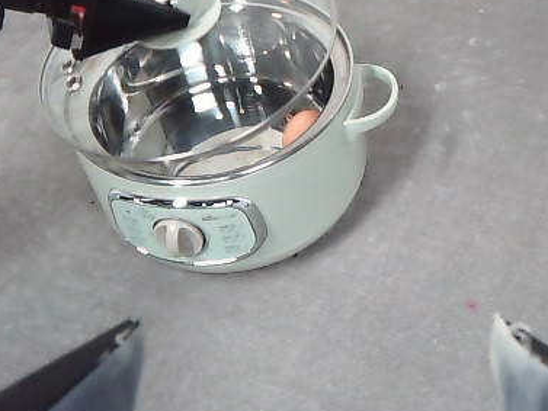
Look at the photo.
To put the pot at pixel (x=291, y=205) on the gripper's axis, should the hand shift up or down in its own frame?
down

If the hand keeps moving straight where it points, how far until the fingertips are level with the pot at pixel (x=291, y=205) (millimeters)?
357

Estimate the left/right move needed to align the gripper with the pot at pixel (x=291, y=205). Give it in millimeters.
29 to the left

